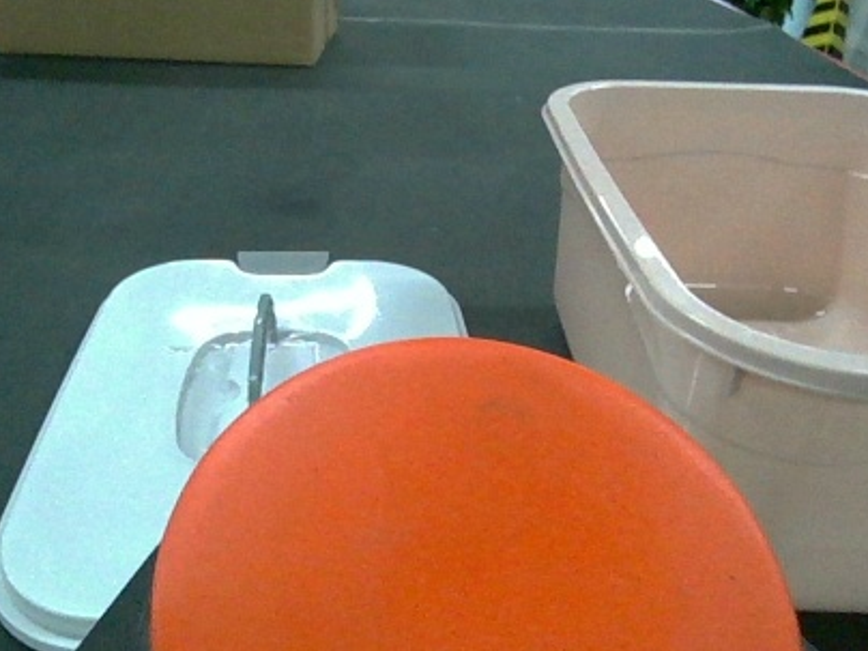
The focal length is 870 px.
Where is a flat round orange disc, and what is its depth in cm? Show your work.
Pixel: (475, 598)
Endpoints: (153, 590), (787, 590)
Size in the image = 787 - 153 = 634 px
Physical size ≈ 4.7 cm
Depth = focal length × physical size / size in the image = 870 × 4.7 / 634 = 6.4 cm
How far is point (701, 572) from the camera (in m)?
0.063
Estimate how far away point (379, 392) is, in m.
0.068
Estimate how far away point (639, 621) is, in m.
0.062
